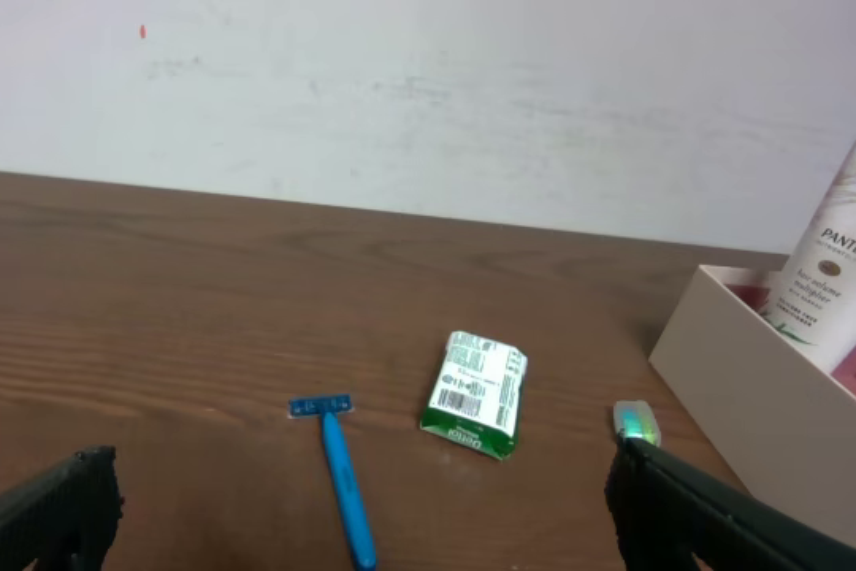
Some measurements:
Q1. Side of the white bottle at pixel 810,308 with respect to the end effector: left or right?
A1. Right.

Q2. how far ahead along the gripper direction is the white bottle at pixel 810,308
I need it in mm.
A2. 197 millimetres.

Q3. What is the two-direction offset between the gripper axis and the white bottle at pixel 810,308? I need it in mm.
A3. Right: 272 millimetres, down: 73 millimetres.

